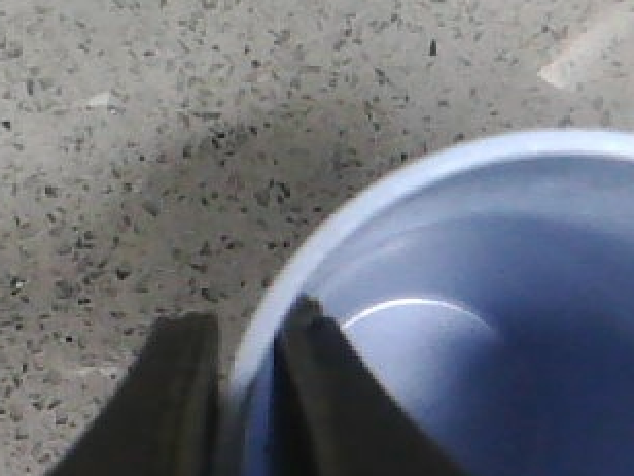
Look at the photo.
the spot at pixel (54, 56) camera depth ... 0.211 m.
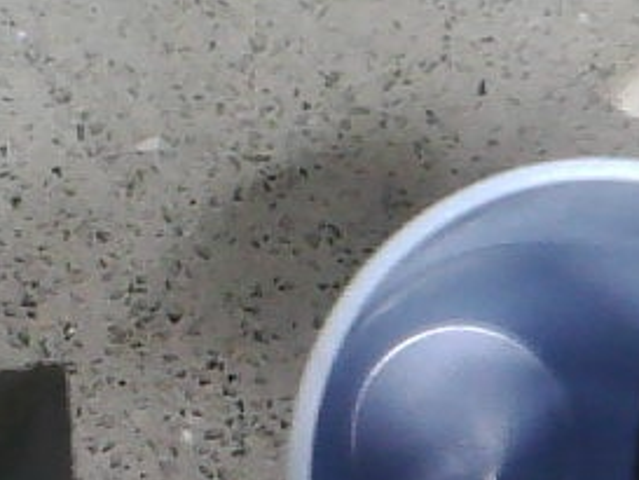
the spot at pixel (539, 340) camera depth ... 0.232 m.
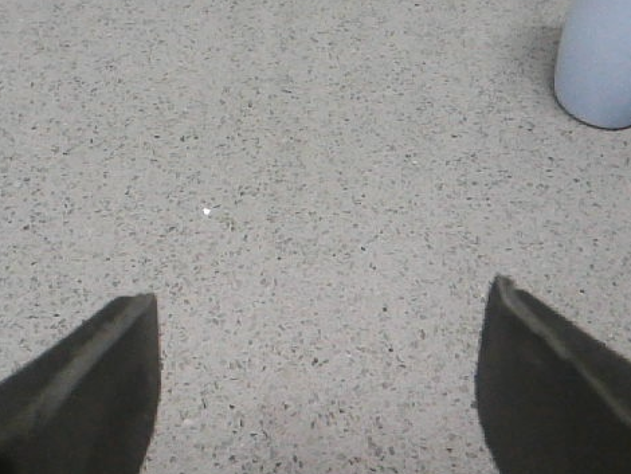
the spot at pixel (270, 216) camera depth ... 0.329 m.
